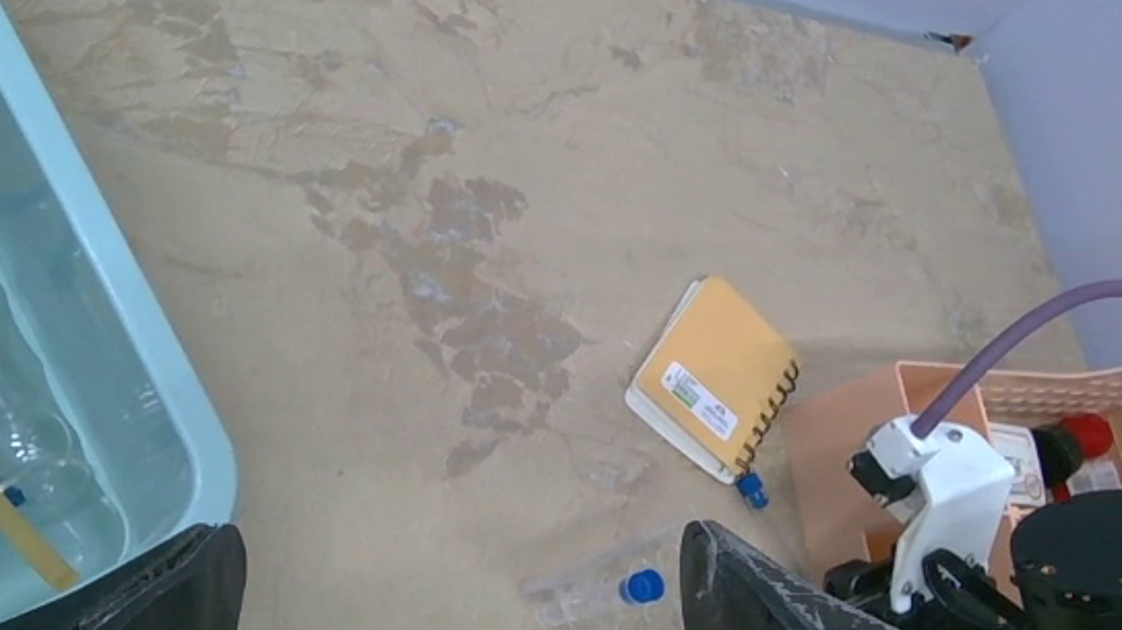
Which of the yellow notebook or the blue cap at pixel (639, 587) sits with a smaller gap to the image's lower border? the blue cap
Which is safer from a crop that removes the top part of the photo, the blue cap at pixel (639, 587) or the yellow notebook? the blue cap
